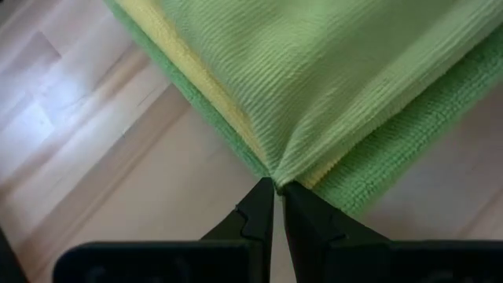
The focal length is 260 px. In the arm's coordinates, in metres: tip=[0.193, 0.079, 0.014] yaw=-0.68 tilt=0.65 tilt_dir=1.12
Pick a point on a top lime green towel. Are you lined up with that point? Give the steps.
Top lime green towel: at (277, 170)
Going straight down, the gripper lands at: (280, 192)
Error right in the image ≈ 0.001 m
Error up in the image ≈ 0.005 m
Image right, in the arm's axes = (cos(yaw), sin(yaw)) = (cos(-0.68), sin(-0.68)) = (0.778, -0.629)
Image up, in the arm's axes = (-sin(yaw), cos(yaw)) = (0.629, 0.778)
Move = error right * image right + error up * image up = 0.001 * (0.778, -0.629) + 0.005 * (0.629, 0.778) = (0.004, 0.003) m
New position = tip + move = (0.193, 0.079) + (0.004, 0.003) = (0.197, 0.082) m
Length of the move = sqrt(0.004^2 + 0.003^2) = 0.005 m
Lined up (within 0.02 m)? 0.005 < 0.02, so yes
